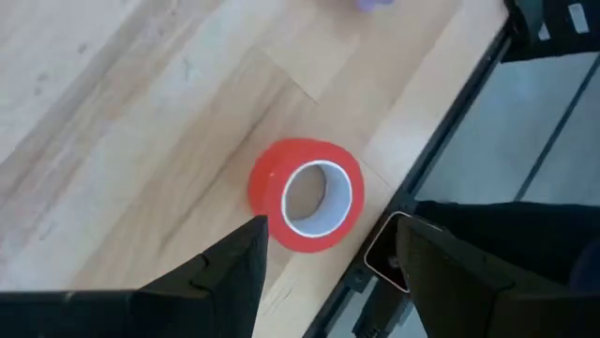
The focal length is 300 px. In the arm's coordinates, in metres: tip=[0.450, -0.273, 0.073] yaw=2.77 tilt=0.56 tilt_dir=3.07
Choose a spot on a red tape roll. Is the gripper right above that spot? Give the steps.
Red tape roll: at (309, 235)
Going straight down, the gripper lands at: (279, 198)
Offset right in the image: about 0.016 m
Offset up in the image: about -0.023 m
Image right, in the arm's axes = (cos(yaw), sin(yaw)) = (cos(2.77), sin(2.77)) = (-0.932, 0.363)
Image up, in the arm's axes = (-sin(yaw), cos(yaw)) = (-0.363, -0.932)
Move = offset right * image right + offset up * image up = 0.016 * (-0.932, 0.363) + (-0.023) * (-0.363, -0.932) = (-0.007, 0.027) m
New position = tip + move = (0.450, -0.273) + (-0.007, 0.027) = (0.443, -0.246) m
Distance to move = sqrt((-0.007)^2 + 0.027^2) = 0.028 m
Lined up (within 0.02 m)? 0.028 >= 0.02, so no
